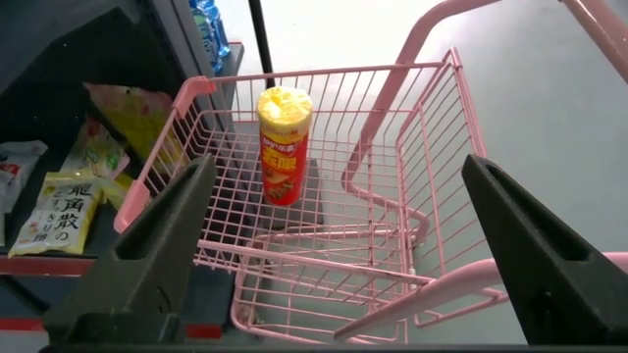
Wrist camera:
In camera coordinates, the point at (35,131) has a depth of 63 centimeters.
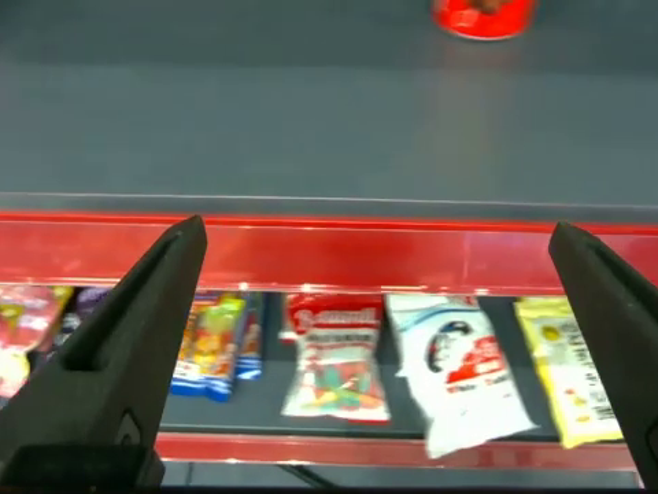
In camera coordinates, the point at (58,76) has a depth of 25 centimeters.
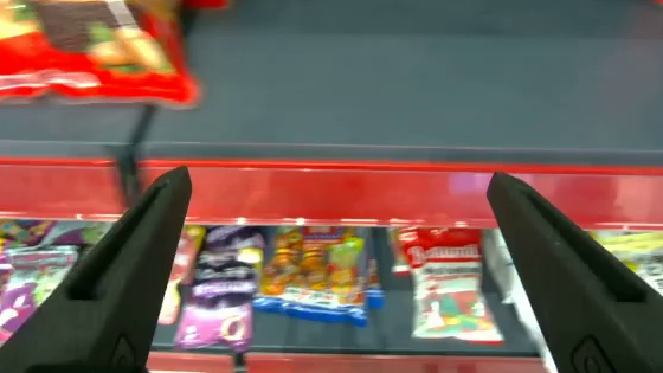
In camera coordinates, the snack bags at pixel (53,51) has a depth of 20 centimeters.
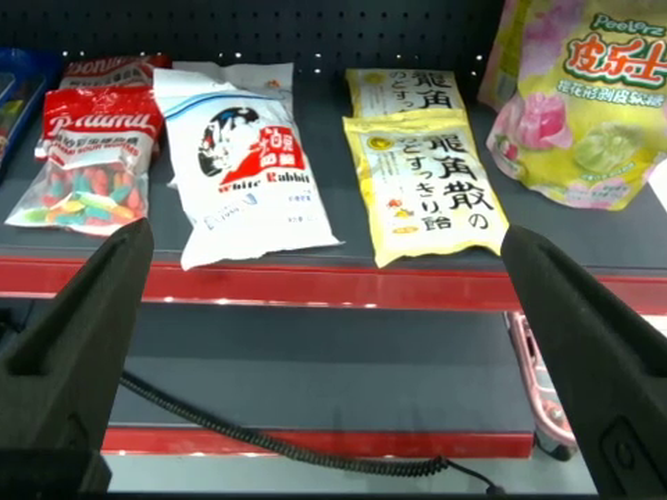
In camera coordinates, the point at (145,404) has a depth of 54 centimeters.
